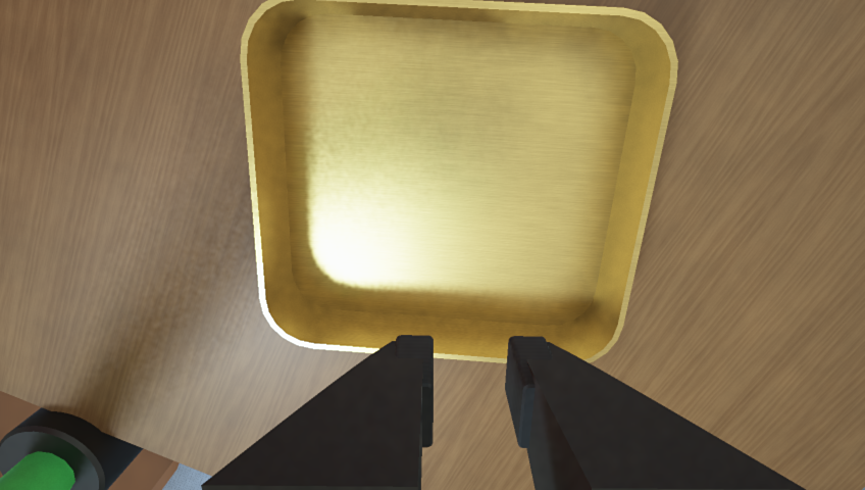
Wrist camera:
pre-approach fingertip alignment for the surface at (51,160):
Left: 26.5 cm, up: 1.7 cm
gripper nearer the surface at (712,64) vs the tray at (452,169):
The tray
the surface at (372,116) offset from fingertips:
Left: 4.6 cm, up: 4.6 cm, forward: 19.5 cm
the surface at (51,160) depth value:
30.5 cm
